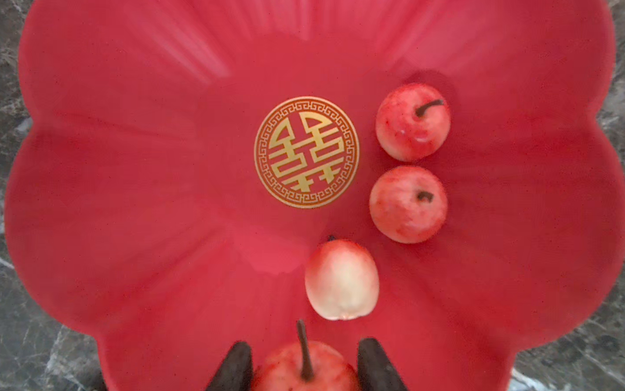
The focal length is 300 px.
Which of the point at (564, 205) and the point at (174, 210) is at the front, depth-wise?
the point at (564, 205)
Which is at less depth: the point at (397, 33) or the point at (138, 385)?
the point at (138, 385)
So how far is the point at (397, 33) from the point at (160, 103)?
5.3 inches
